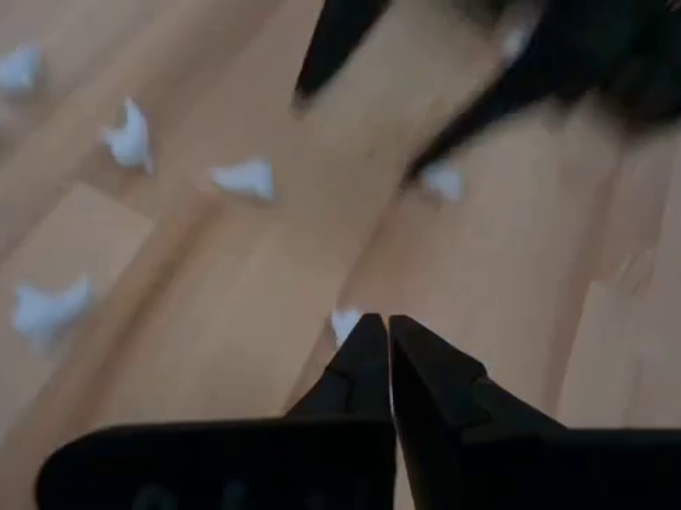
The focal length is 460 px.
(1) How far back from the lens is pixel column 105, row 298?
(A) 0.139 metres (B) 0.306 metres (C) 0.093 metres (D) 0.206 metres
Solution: D
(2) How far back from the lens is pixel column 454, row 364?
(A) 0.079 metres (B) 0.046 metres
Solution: A
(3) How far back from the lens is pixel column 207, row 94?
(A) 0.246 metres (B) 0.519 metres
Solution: A
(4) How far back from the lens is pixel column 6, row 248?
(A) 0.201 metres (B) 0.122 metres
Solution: A
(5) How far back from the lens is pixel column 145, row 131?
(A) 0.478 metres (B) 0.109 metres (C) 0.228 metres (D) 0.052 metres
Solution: C
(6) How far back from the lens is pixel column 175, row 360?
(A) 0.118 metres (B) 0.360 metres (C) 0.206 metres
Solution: C
